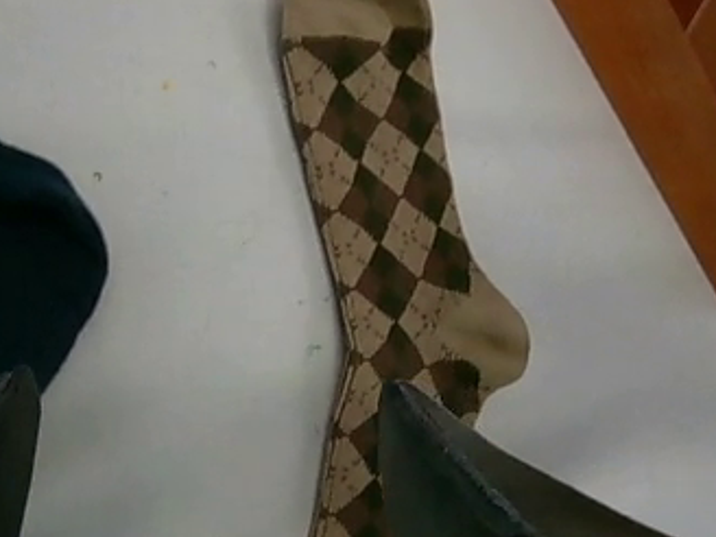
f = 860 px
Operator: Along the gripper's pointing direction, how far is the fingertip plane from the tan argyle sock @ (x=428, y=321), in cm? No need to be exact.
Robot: 13
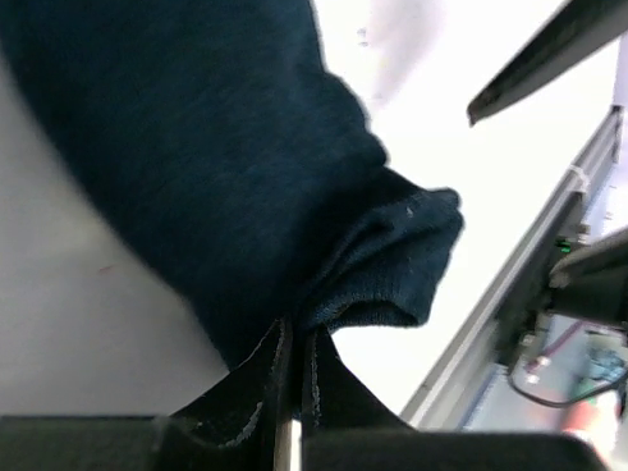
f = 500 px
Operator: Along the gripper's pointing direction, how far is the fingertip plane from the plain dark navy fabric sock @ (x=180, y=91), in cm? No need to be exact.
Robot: 2
